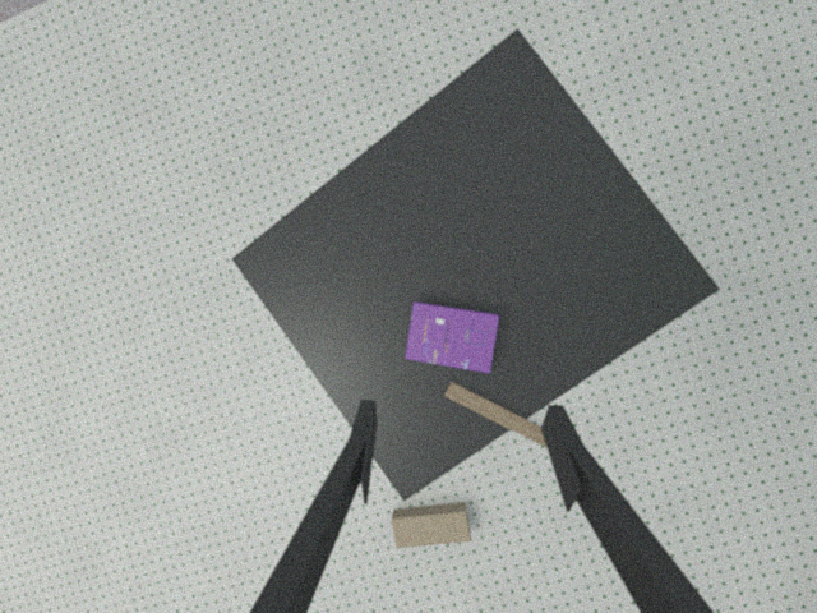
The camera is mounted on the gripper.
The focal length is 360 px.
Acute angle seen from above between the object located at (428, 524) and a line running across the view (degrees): 10
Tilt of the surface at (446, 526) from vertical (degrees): 90
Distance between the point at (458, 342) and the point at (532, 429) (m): 0.111
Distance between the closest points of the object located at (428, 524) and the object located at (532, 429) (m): 0.086
